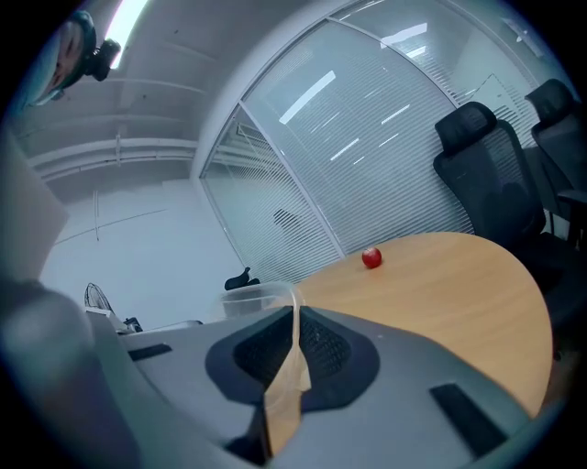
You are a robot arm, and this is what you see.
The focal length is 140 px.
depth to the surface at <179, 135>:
164 centimetres
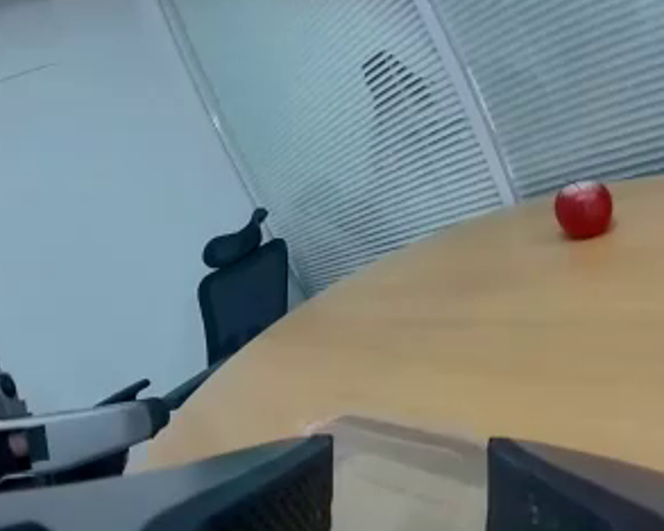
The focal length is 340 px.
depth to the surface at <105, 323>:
147 centimetres
